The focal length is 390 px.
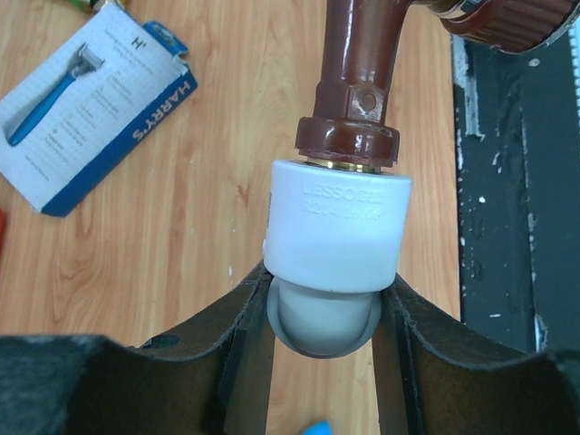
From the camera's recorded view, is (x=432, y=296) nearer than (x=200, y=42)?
Yes

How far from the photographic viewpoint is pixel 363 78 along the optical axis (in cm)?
9.4

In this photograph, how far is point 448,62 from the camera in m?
0.380

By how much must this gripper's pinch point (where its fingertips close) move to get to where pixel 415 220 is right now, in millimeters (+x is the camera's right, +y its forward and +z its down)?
(104, 208, -16)

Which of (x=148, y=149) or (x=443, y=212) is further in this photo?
(x=148, y=149)

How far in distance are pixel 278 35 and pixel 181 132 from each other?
142mm

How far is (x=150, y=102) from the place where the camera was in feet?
1.236

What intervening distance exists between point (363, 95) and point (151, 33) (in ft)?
1.222

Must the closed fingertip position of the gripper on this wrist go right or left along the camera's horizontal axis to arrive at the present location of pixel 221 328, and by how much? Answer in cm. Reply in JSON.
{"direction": "left", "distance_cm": 2.8}

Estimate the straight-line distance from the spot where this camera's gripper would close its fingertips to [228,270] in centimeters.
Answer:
23.6

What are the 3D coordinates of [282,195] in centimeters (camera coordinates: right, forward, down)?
(-0.2, 9.8, -0.5)

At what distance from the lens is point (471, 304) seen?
334mm

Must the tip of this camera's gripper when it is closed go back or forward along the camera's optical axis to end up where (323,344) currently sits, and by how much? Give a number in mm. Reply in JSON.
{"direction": "back", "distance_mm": 46}

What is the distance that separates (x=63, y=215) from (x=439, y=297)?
0.364 metres

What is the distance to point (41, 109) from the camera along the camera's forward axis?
392mm

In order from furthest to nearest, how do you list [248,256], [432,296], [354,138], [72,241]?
[72,241], [248,256], [432,296], [354,138]

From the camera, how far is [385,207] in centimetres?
9.4

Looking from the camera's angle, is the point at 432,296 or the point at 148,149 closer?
the point at 432,296

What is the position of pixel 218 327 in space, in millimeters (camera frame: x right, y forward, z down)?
(-15, 85, 23)

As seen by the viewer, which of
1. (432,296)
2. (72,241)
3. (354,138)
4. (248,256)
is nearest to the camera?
(354,138)

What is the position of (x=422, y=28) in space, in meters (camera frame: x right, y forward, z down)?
(0.137, 0.390, -0.194)

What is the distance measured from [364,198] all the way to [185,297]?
313 mm

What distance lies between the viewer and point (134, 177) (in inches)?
15.79

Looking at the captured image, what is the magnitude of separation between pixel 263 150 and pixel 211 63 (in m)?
0.111

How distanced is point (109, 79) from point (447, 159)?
13.00 inches

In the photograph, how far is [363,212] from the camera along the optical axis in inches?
3.61

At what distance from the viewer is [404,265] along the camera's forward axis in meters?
0.351
